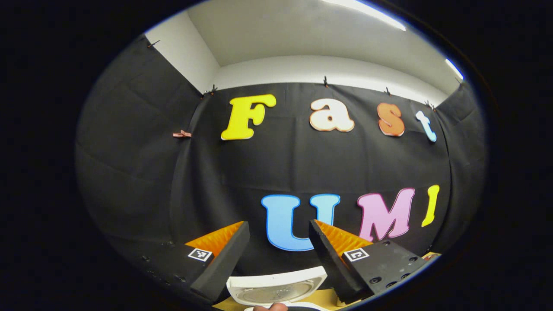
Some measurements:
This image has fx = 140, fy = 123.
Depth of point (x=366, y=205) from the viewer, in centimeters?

47 cm

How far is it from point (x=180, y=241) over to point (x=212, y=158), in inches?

23 in

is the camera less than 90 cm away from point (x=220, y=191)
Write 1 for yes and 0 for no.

1

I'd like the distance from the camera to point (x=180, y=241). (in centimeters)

48 cm

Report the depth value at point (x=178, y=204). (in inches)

22 in

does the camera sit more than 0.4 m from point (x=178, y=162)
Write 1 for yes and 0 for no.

1

